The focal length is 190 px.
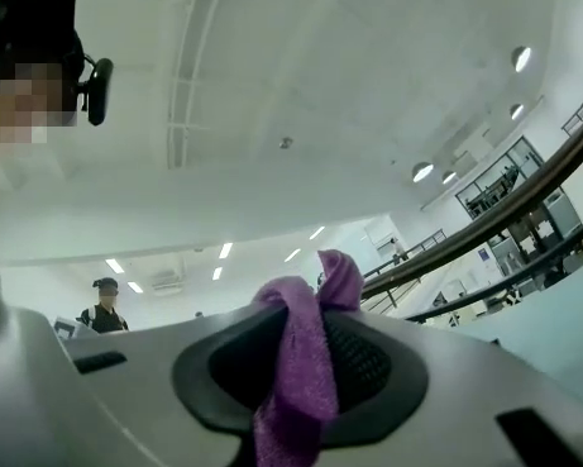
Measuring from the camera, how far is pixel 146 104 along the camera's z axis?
1.717m

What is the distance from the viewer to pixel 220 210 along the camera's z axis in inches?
106.28

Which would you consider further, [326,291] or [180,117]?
[180,117]

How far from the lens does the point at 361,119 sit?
3272 millimetres

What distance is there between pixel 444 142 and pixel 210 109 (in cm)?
654.5

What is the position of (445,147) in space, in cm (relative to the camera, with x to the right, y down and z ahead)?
(506.7, -265.2, 474.0)

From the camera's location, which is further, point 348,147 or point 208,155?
point 348,147

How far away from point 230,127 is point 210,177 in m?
0.869

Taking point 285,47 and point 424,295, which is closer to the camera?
point 285,47

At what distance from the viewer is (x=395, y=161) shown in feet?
15.510

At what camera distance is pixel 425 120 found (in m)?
3.621

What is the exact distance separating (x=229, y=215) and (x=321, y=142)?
2352 mm

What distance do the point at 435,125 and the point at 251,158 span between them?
16.151ft

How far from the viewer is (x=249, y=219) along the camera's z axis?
2868mm

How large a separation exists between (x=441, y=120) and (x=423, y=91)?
1501 mm

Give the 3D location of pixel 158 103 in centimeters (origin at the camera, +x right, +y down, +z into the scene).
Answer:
(-169.5, -155.6, 177.2)

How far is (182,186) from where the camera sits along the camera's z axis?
101.58 inches

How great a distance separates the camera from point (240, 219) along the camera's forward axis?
279.7 cm

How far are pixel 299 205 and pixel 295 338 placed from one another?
3379 mm

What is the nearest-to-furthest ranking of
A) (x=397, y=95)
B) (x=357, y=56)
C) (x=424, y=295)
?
(x=357, y=56) → (x=397, y=95) → (x=424, y=295)

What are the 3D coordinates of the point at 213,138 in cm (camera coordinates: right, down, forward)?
(-127.3, -147.9, 269.1)

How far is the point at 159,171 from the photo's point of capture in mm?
2514

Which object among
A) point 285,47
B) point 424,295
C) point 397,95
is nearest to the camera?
point 285,47
